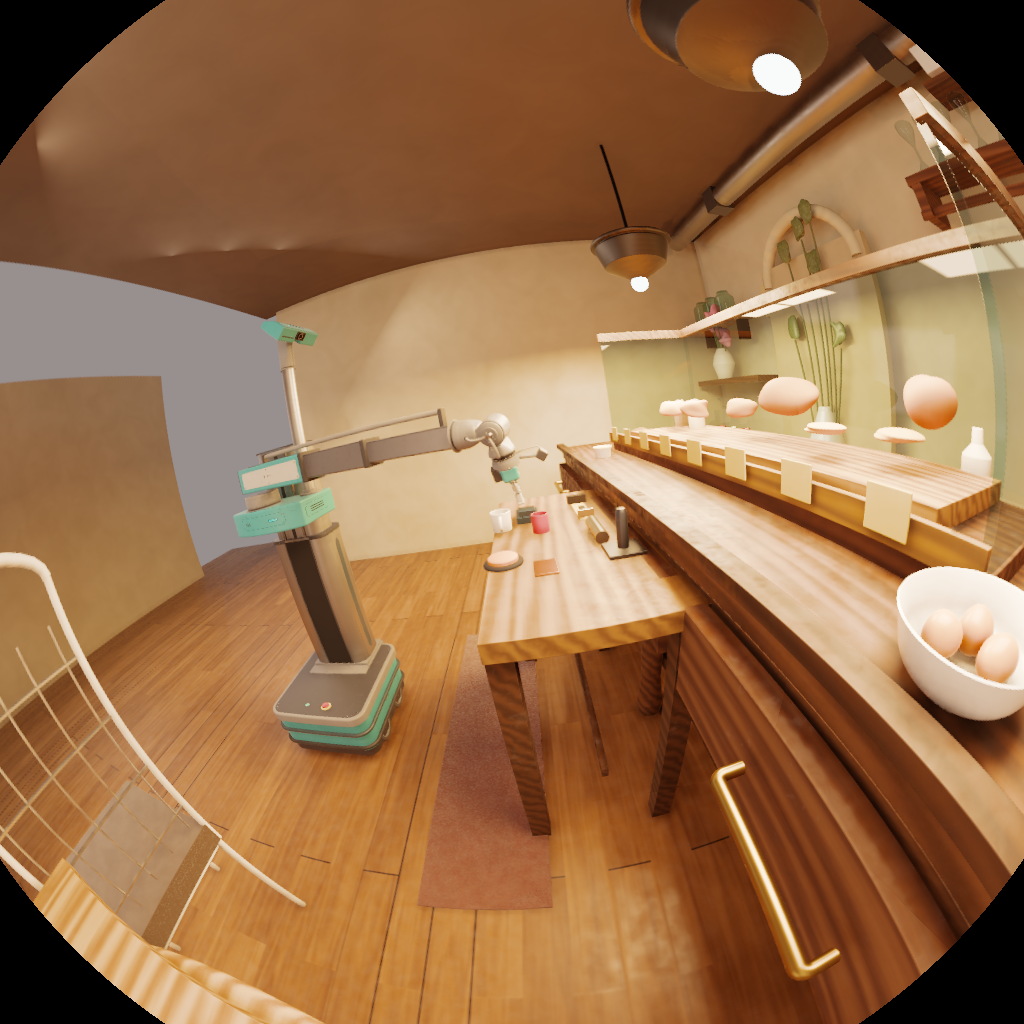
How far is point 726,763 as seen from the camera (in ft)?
1.427

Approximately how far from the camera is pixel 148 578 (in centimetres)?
304.4

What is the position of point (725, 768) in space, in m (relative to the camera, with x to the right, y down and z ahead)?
(0.273, 0.328, 0.342)

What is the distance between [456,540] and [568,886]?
131.40 inches

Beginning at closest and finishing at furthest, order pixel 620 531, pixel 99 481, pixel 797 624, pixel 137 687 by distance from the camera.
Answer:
pixel 797 624 → pixel 620 531 → pixel 137 687 → pixel 99 481

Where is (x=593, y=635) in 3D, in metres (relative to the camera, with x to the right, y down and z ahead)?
(0.147, 0.223, 0.639)

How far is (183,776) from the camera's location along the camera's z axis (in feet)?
3.185

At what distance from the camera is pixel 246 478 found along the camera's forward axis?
3.705ft

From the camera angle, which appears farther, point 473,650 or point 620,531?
point 473,650

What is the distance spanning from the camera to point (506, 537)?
121.3 centimetres

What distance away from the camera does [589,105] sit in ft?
3.632

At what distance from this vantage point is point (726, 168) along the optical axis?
5.070ft

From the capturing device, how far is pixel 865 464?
629 mm

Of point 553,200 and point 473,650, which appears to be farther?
point 553,200

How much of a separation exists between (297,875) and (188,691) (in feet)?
5.743

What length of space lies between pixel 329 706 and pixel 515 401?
299.7 centimetres

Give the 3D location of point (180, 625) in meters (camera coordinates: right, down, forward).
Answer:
(-3.361, 1.151, 2.596)

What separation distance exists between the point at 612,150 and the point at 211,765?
418.6cm

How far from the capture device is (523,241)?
116.67 inches

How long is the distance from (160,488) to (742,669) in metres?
5.906

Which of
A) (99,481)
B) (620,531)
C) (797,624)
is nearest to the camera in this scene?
(797,624)

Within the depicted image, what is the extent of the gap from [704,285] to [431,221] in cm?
281.8
